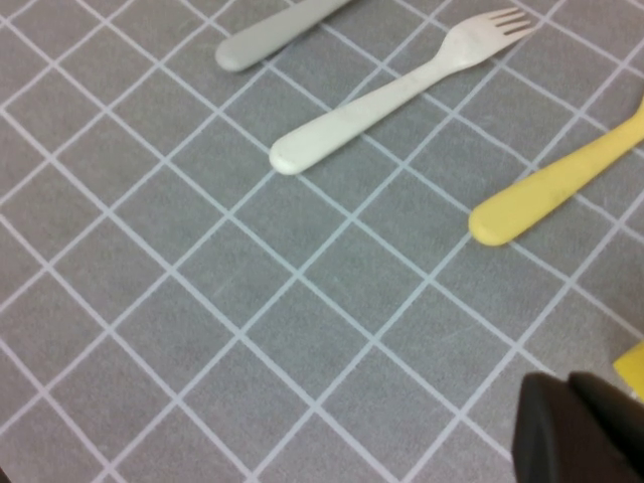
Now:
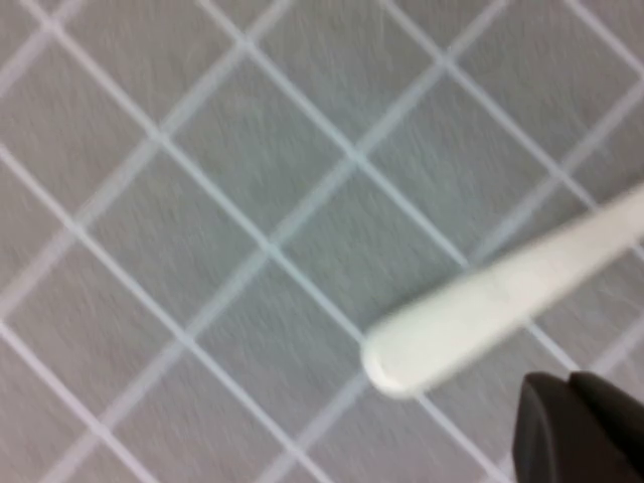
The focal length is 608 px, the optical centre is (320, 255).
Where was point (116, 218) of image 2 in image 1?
[130, 104]
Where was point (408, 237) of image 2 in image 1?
[297, 102]
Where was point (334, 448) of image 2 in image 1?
[254, 215]
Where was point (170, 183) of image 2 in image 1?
[162, 85]
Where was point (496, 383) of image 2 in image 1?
[351, 172]
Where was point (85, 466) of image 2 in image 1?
[98, 236]
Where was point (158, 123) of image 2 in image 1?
[158, 57]
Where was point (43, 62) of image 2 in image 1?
[97, 34]
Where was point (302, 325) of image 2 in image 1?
[235, 150]
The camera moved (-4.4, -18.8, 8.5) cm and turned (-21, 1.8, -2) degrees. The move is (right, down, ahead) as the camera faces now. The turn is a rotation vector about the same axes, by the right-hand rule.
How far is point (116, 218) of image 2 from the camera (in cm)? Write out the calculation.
In image 1: (130, 104)
Lens distortion: small
Without the rotation = (130, 104) rotated by (21, -1.8, 2) degrees = (81, -183)
Parallax in y = -183 - 218 = -401 px
Pixels from centre = -183 - 255 = -438 px
Depth = (focal length * move down - pixels from centre * move ahead) / parallax = (608 * (-18.8) - (-438) * 8.5) / (-401) = (-11430.4 - (-3723)) / (-401) = -7707.4 / (-401) = 19.2 cm
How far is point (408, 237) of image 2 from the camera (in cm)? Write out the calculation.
In image 1: (297, 102)
Lens distortion: small
Without the rotation = (297, 102) rotated by (21, -1.8, 2) degrees = (282, -175)
Parallax in y = -175 - 237 = -412 px
Pixels from centre = -175 - 255 = -430 px
Depth = (focal length * move down - pixels from centre * move ahead) / parallax = (608 * (-18.8) - (-430) * 8.5) / (-412) = (-11430.4 - (-3655)) / (-412) = -7775.4 / (-412) = 18.9 cm
